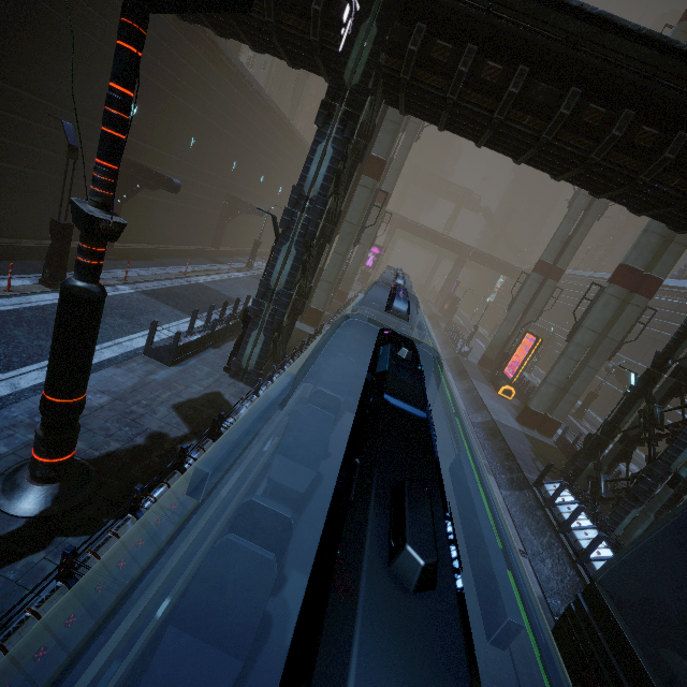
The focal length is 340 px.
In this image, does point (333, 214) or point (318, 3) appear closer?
point (318, 3)

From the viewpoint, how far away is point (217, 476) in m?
2.46

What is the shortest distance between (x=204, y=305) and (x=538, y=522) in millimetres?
17124

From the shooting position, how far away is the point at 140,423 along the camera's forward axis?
27.7 ft

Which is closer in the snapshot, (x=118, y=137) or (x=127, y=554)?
(x=118, y=137)

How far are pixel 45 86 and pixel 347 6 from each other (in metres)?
13.6

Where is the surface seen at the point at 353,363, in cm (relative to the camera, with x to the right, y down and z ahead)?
(18, 35, 597)

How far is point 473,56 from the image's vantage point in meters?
8.28

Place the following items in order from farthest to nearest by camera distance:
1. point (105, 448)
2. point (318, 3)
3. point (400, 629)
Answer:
point (318, 3)
point (105, 448)
point (400, 629)

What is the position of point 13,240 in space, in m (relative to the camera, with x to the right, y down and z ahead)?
(-14.51, -4.51, 15.10)

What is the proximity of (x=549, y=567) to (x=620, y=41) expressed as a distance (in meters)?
14.0

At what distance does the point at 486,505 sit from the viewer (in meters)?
12.9

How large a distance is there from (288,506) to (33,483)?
5.14 metres

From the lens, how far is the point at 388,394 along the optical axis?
8.84ft

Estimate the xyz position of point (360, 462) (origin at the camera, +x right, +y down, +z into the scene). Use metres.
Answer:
(0.09, 0.63, 1.82)

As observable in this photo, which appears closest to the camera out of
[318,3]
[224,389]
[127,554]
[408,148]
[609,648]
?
[127,554]

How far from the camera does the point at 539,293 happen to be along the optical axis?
28.5 metres

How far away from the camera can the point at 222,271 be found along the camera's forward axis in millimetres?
24953

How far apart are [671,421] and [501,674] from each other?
2770cm

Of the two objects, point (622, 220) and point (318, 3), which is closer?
point (318, 3)

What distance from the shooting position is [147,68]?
17719 mm

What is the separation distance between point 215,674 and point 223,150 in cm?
3163

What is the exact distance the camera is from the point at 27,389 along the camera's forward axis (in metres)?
8.00
